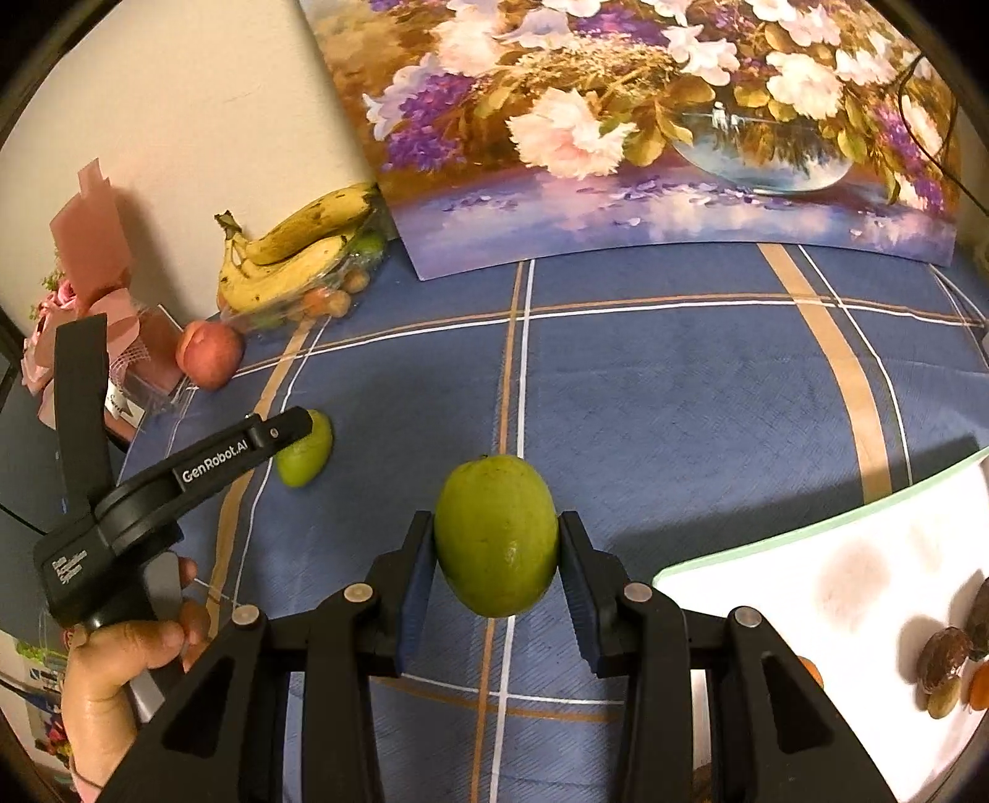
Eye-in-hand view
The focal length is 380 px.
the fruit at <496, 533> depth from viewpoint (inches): 3.8
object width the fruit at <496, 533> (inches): 1.4
